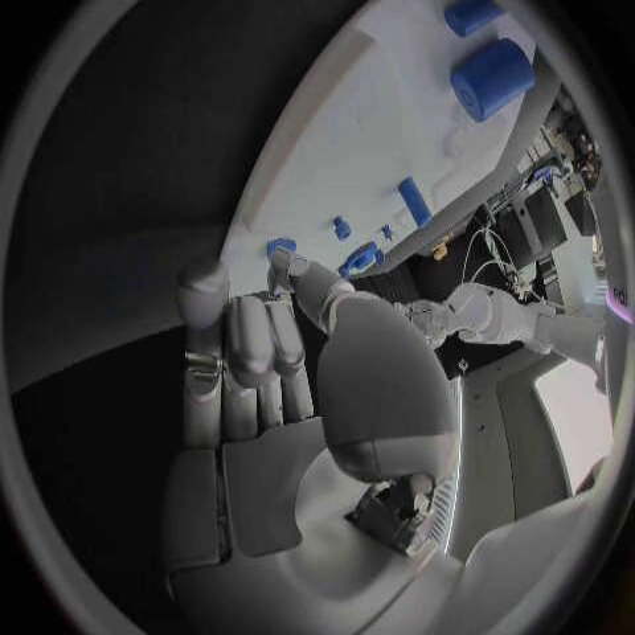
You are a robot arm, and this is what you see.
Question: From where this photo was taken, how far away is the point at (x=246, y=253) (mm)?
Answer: 154 mm.

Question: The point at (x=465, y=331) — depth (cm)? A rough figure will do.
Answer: 35 cm.

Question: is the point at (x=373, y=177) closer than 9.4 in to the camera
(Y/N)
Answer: Y.

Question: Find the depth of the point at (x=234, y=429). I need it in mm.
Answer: 86 mm.

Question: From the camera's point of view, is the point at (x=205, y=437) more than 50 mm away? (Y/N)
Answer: Y.

